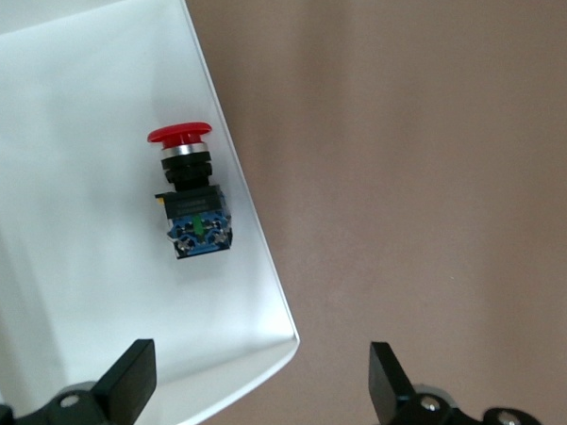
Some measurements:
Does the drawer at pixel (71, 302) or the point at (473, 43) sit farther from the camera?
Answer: point at (473, 43)
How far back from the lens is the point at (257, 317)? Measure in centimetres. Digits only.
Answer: 24.9
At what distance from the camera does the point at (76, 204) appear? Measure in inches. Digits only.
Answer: 9.6
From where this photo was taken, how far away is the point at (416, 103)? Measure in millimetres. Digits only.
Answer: 392
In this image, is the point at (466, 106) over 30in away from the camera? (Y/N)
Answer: N
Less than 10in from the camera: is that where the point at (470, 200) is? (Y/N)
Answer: N
